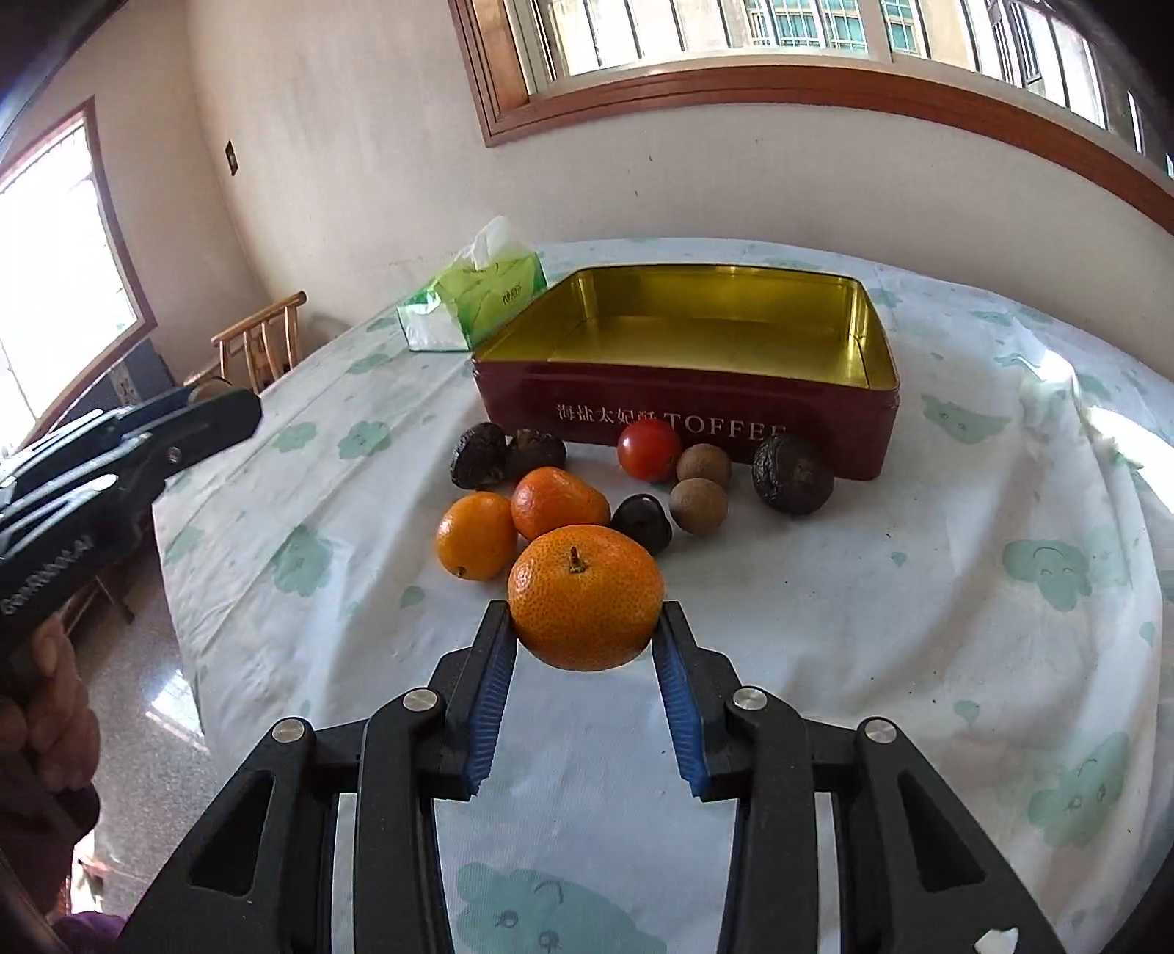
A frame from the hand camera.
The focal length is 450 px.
between the small brown fruit at column 698, row 508 and the large orange at column 585, row 588, the smaller one irl is the small brown fruit.
The photo shows the small dark round fruit at column 792, row 478, relative to the large orange at column 585, row 588, on the right.
the depth move for the large orange at column 585, row 588 to reach the red tomato at column 650, row 445, relative to the camera, is farther
Judged by distance to the camera, the large orange at column 585, row 588 versus the small brown fruit at column 698, row 508 is closer.
Pushing the small dark round fruit at column 792, row 478 to the large orange at column 585, row 588 moves it, in depth from the camera, closer
